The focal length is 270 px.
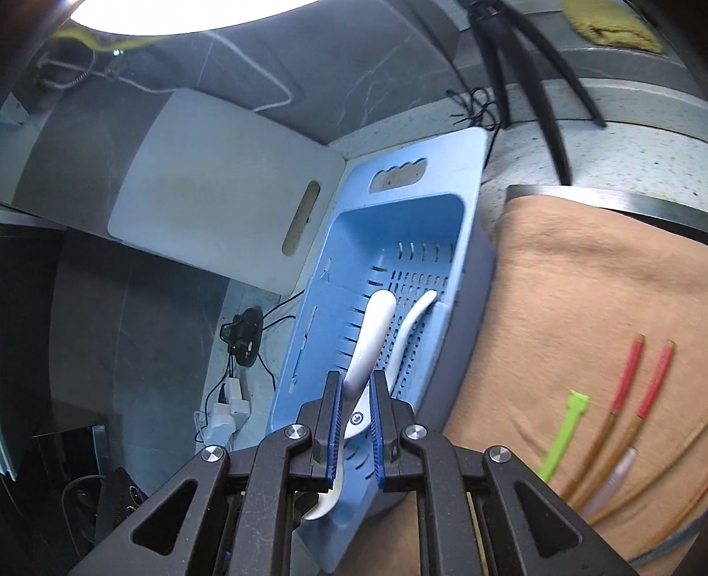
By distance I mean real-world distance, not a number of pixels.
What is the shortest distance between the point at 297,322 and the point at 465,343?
0.177 m

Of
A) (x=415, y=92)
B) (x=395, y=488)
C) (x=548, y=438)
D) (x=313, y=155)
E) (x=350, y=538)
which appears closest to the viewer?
(x=395, y=488)

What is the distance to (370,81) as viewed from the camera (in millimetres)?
258

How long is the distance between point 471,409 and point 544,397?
5.3 cm

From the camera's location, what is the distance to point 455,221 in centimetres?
20.0

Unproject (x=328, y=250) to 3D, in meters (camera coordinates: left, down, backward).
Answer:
(0.029, -0.063, -0.292)

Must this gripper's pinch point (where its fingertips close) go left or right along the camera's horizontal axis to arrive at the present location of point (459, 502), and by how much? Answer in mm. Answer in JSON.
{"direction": "right", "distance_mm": 24}

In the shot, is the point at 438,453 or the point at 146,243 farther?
the point at 146,243

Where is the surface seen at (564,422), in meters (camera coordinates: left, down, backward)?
(-0.124, 0.068, -0.117)

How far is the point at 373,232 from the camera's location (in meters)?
0.292

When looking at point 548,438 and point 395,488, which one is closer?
point 395,488

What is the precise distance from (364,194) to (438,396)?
0.645ft

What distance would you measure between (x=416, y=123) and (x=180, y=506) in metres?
0.415

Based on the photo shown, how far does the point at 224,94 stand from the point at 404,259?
0.407 meters

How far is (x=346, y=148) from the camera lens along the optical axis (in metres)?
0.426

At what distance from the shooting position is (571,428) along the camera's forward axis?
112 mm

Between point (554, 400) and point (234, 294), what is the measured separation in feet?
2.284

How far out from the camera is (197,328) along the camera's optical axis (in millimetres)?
643

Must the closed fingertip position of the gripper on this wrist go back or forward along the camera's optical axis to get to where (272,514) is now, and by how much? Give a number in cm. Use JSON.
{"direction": "back", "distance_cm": 8.2}

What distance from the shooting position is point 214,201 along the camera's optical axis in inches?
14.54

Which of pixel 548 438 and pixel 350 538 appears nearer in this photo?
pixel 548 438

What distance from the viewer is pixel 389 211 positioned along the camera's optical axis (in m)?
0.233

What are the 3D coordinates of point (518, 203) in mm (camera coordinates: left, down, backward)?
(-123, -79, -169)

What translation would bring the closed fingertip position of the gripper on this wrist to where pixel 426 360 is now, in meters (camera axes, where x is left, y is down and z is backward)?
(-0.039, -0.007, -0.020)

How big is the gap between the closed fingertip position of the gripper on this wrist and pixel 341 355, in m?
0.192

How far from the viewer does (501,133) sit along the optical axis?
0.768ft

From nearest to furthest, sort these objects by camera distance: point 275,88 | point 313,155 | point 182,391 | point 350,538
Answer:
point 350,538 < point 275,88 < point 313,155 < point 182,391
